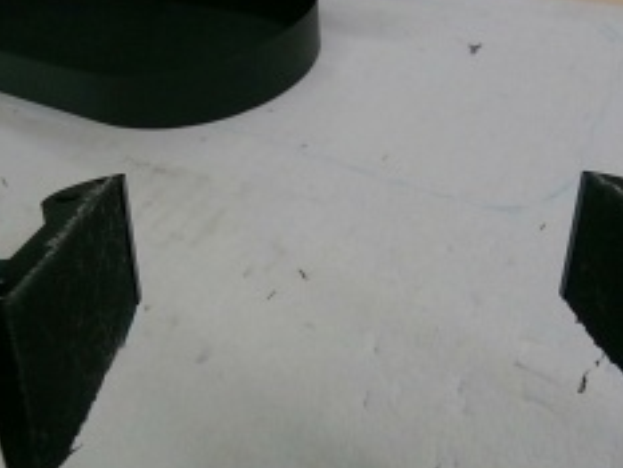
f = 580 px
Q: Do you think the spot at pixel <188, 450> or the spot at pixel <145, 164> is closer to the camera?
A: The spot at pixel <188, 450>
Q: Between the spot at pixel <506, 86> and the spot at pixel <241, 156>, how far is it? Say it as you would aloud.
A: Fourteen centimetres
Q: Quick one: depth of the spot at pixel <506, 86>? Say it as you would aloud.
A: Twenty-nine centimetres
Q: Guess how far the spot at pixel <255, 311> is from the lens. Say it as you would aloud.
A: Twenty centimetres
Q: The spot at pixel <367, 335> and the spot at pixel <145, 164>: distance? Say it as you would aloud.
A: Fourteen centimetres
Q: Depth comparison between the spot at pixel <215, 199> and the spot at pixel <367, 335>: which is farther?
A: The spot at pixel <215, 199>
Q: Is the spot at pixel <241, 156> more than 40 centimetres from where the picture was taken? Return a boolean.
A: False
Q: Estimate how far the spot at pixel <215, 199> lies from the spot at pixel <188, 450> in the physical scene. Say it as you would aloud.
A: Eleven centimetres
